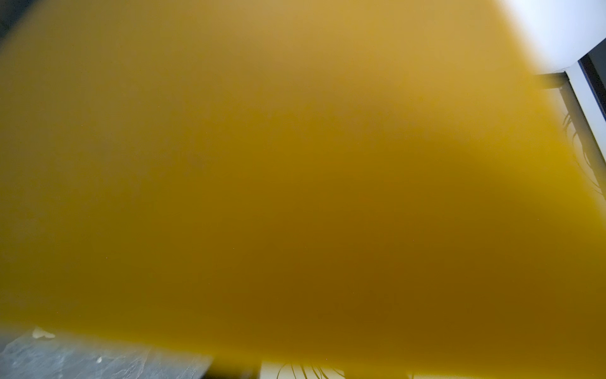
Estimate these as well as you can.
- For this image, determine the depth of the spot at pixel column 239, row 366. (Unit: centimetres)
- 6.0 cm
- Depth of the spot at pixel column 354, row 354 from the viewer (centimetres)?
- 6.8 cm
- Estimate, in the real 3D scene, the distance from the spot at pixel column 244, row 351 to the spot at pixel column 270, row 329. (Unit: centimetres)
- 6.1 cm
